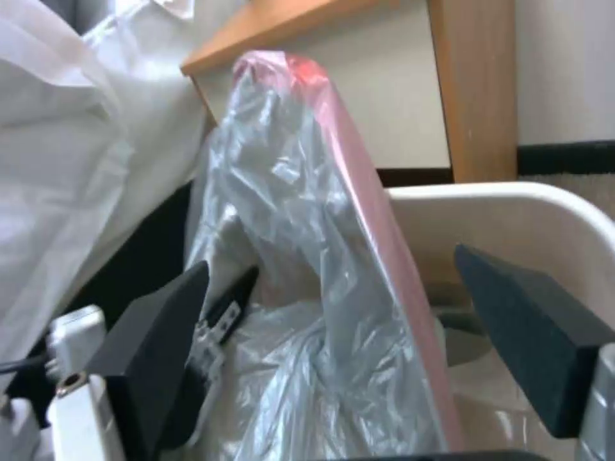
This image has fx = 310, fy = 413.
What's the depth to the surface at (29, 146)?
The surface at (29, 146) sits about 13.9 inches away.
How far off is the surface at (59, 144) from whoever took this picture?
14.7 inches.
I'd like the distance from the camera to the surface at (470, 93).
Close to 13.5 inches.
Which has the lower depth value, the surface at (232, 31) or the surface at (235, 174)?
The surface at (235, 174), by the look of it.
